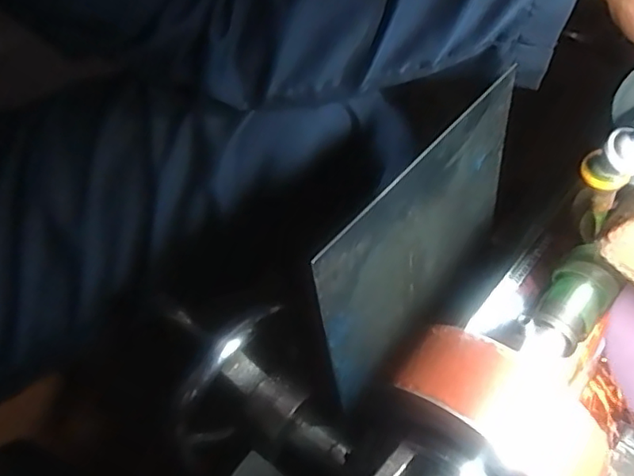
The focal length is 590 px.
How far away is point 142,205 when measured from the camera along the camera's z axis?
0.433m

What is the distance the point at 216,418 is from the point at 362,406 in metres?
0.095

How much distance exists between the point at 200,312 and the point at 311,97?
15.6 centimetres

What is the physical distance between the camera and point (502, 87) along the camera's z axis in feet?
1.043

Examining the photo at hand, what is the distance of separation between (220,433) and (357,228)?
0.631 ft

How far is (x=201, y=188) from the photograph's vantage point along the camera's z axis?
41.9 cm

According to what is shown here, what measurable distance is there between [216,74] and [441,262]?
0.607ft

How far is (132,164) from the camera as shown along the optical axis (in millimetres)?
431

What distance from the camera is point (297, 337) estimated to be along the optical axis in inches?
15.36

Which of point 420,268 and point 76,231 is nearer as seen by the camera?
point 420,268

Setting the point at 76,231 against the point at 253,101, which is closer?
the point at 253,101

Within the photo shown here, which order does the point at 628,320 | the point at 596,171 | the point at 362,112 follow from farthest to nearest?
the point at 362,112 → the point at 628,320 → the point at 596,171

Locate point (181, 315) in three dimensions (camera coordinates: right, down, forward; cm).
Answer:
(-8.7, 5.0, 38.1)

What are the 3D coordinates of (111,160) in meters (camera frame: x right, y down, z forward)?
(-0.149, -0.056, 0.432)

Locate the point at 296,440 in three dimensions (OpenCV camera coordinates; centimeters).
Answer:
(-1.3, 12.7, 37.2)

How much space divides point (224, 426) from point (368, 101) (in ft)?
0.784

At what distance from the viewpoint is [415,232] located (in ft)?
1.058

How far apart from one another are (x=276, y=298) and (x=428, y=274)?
101 mm

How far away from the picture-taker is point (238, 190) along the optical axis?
41.5cm

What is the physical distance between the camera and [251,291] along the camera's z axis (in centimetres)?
39.4

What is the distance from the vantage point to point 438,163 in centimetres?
30.3

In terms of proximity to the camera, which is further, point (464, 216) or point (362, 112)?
point (362, 112)

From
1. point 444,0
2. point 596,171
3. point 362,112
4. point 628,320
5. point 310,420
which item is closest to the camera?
point 596,171
